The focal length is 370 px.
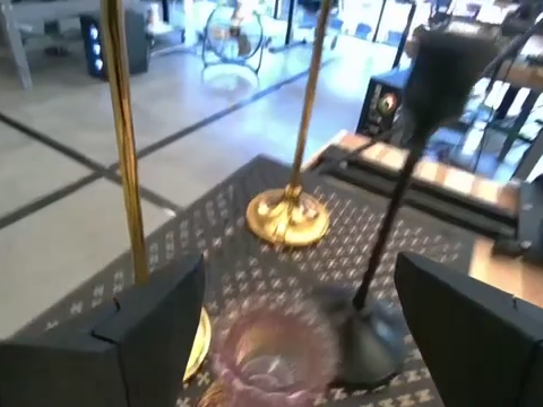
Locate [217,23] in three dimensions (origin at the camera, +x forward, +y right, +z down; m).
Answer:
(3.735, -0.548, -1.839)

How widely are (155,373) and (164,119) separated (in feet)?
9.301

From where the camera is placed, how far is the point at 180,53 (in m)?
4.086

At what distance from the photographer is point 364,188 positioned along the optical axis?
0.614 meters

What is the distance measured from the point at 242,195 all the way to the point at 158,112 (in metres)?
2.697

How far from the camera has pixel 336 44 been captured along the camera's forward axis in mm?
4399

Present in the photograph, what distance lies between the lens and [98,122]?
8.408 ft

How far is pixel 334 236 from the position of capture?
29.7 cm

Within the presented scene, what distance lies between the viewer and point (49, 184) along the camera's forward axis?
1933 mm

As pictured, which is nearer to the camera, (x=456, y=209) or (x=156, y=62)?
(x=456, y=209)

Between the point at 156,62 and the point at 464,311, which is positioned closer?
the point at 464,311

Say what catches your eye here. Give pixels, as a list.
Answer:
- small pinkish candle stick holder (273, 351)

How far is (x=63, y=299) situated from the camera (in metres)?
0.225

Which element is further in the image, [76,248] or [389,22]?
[389,22]

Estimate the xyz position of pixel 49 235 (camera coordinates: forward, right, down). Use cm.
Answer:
(163.0, -100.0, 14.5)

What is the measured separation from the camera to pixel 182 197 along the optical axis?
1.960 meters

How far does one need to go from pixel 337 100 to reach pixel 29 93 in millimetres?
2516

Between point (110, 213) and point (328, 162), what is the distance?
146.8 centimetres
